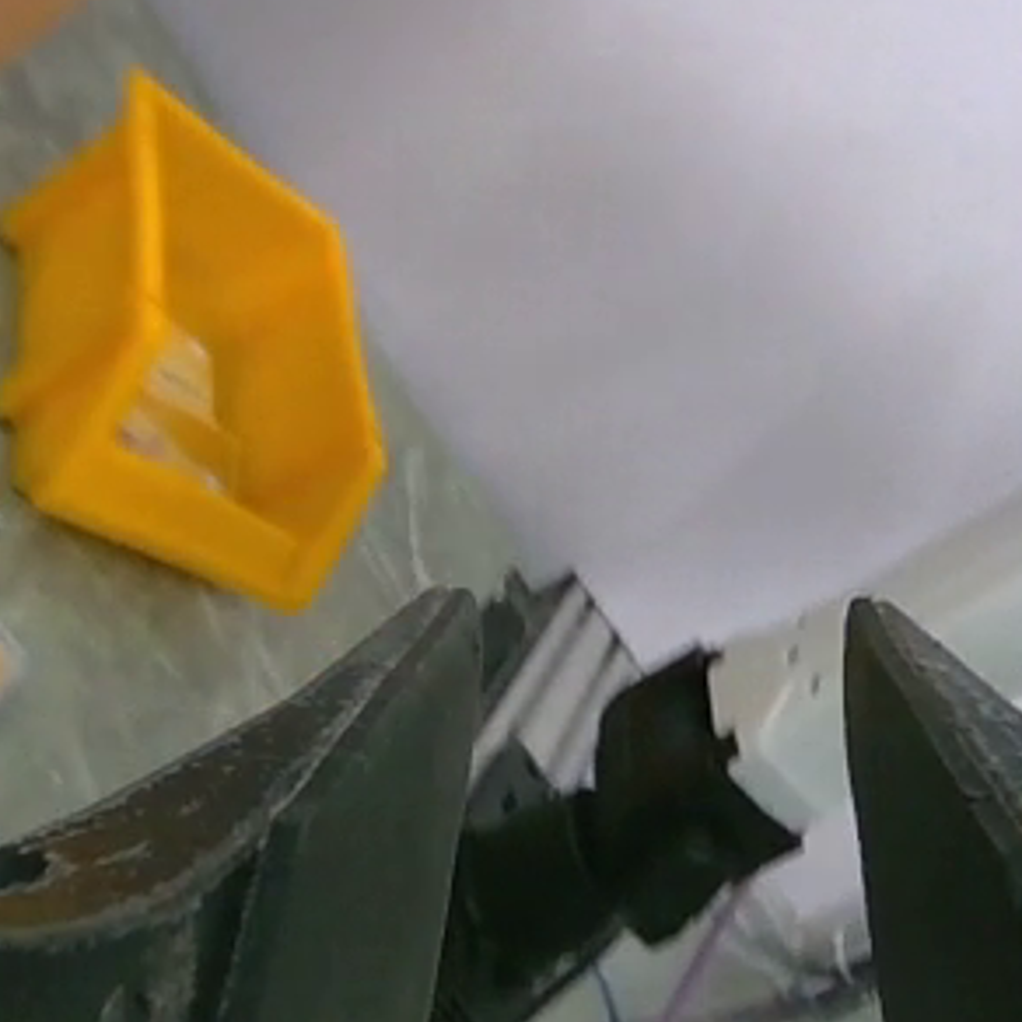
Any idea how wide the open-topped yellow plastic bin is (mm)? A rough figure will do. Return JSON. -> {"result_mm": 177}
